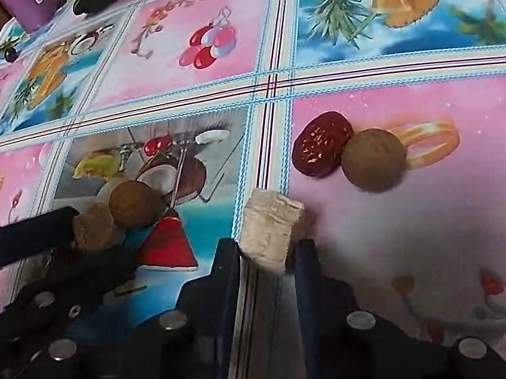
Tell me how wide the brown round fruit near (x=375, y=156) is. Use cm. 2.3
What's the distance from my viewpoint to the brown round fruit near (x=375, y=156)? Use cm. 12.3
